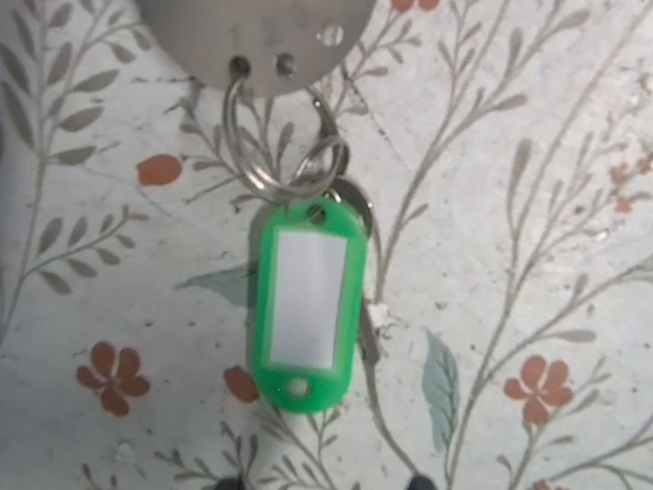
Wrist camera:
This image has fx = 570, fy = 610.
What is the depth value of the green-tagged key at column 304, row 309?
=> Approx. 125 mm.
What is the depth value of the spot at pixel column 553, row 424?
=> Approx. 136 mm.
What is the depth value of the spot at pixel column 525, row 119?
=> Approx. 111 mm.
What is the depth value of the spot at pixel column 339, row 56?
=> Approx. 108 mm.
What is the depth value of the spot at pixel column 345, row 248?
=> Approx. 118 mm.
What is the depth value of the spot at pixel column 609, row 145?
=> Approx. 113 mm.
